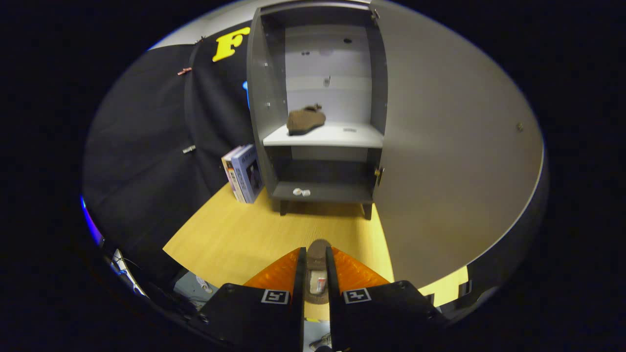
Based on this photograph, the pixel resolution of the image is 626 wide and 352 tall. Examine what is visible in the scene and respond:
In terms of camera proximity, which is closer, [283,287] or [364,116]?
[283,287]

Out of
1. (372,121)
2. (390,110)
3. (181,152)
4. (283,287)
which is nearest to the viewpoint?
(283,287)

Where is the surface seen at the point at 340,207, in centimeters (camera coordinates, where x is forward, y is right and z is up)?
(61.5, 8.9, -11.0)

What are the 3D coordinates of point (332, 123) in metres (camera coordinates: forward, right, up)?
(0.587, 0.059, 0.265)

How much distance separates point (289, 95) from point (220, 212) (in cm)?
64.7

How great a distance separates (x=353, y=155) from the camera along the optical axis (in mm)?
704

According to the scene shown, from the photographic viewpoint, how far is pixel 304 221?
562mm

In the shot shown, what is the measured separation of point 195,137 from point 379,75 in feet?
3.480

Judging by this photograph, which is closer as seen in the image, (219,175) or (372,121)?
(372,121)

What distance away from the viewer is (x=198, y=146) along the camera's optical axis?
805 mm

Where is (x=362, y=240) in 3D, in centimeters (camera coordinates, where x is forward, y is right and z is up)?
(47.3, 14.5, -21.6)

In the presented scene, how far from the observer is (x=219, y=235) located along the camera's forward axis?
495mm

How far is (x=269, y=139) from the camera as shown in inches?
16.22

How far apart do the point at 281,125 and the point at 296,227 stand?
0.426m

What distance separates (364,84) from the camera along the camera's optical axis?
0.504 metres

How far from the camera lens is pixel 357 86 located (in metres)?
0.514

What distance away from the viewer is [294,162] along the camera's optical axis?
2.313 feet

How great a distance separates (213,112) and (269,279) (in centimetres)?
99.1

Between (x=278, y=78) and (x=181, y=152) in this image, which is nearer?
(x=278, y=78)

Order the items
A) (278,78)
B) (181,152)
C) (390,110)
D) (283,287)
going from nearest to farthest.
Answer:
(283,287), (390,110), (278,78), (181,152)

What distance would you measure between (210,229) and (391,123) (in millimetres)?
742

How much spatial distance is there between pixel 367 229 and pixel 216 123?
980mm

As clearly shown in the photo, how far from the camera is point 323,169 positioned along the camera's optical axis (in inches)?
25.48
